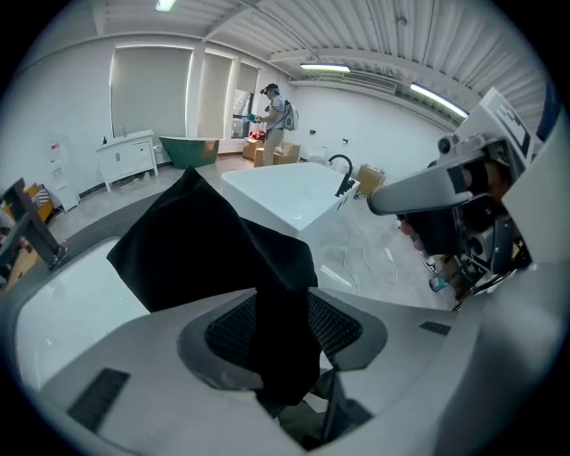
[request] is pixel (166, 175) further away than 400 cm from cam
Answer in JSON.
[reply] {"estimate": false}
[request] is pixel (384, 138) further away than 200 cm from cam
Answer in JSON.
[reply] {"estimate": true}
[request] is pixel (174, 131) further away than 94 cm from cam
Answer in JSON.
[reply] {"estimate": true}
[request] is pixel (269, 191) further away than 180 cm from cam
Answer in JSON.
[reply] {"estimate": false}
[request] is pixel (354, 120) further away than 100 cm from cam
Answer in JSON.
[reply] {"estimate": true}
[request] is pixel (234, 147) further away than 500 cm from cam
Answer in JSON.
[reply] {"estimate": false}
